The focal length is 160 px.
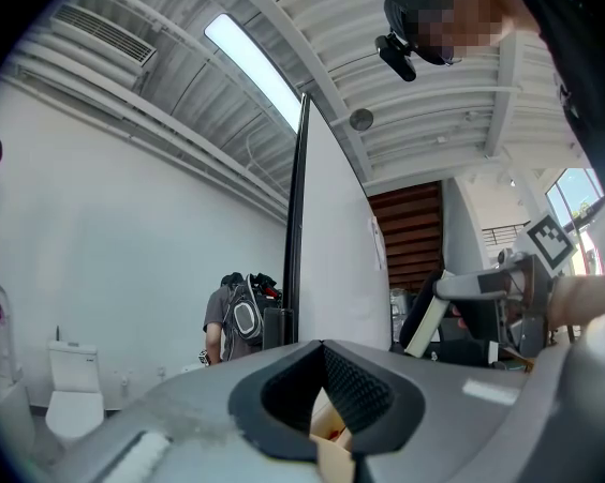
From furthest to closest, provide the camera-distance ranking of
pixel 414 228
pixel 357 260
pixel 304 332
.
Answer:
1. pixel 414 228
2. pixel 357 260
3. pixel 304 332

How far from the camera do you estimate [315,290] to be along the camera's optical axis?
23.6cm

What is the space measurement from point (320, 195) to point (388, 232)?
8.802 ft

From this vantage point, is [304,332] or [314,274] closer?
[304,332]

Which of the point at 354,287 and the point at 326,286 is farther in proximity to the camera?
the point at 354,287

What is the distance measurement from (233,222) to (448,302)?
2.36 m

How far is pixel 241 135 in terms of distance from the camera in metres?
1.63

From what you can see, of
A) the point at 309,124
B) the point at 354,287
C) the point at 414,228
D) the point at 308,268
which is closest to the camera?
the point at 308,268

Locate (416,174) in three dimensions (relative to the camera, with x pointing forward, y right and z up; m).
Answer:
(1.556, 1.296, 0.809)

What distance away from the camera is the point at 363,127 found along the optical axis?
1.12 m

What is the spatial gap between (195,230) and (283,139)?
1.43m

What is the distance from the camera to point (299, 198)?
245 mm

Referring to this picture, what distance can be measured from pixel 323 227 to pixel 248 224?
2292 mm

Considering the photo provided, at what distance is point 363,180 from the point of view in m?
1.96

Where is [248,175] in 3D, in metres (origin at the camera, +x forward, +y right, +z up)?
(1.949, -0.685, 0.844)

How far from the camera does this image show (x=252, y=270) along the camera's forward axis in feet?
7.46

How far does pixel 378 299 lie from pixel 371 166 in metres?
1.78

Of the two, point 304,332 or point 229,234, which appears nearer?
point 304,332

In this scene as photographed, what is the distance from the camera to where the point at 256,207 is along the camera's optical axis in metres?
2.64

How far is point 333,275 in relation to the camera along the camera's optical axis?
11.75 inches

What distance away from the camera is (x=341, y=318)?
0.30 m

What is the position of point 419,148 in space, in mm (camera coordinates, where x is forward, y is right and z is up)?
(1478, 1327, 1115)

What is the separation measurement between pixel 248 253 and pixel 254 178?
1037 millimetres
